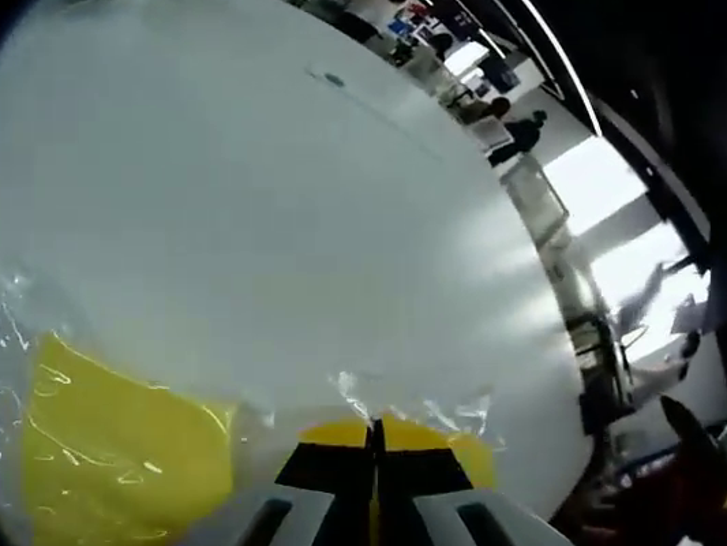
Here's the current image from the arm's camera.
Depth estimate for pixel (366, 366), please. About 0.160 m from the camera.
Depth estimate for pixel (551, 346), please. About 0.426 m from the camera.
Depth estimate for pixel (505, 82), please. About 2.576 m from the camera.
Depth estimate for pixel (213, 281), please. About 0.125 m from the camera.
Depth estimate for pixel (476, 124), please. About 2.407 m from the camera.
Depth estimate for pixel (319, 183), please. About 0.215 m from the camera.
